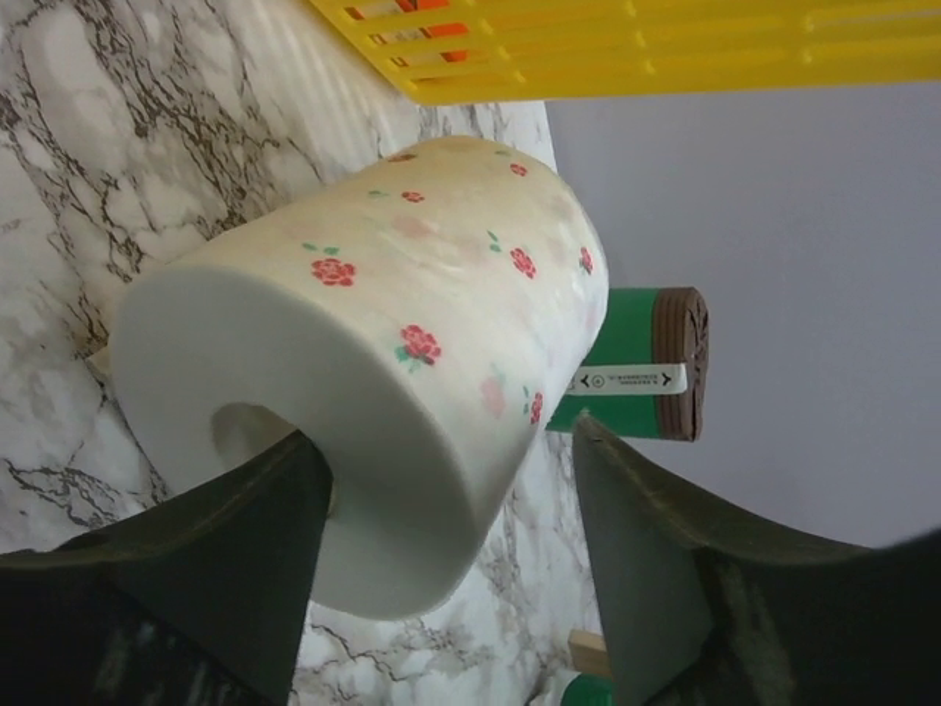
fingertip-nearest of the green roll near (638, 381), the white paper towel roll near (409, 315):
the white paper towel roll
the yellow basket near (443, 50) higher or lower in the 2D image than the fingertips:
higher
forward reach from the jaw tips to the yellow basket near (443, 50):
14.8 centimetres
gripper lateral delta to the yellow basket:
0.5 centimetres to the left
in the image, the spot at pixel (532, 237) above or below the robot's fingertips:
above
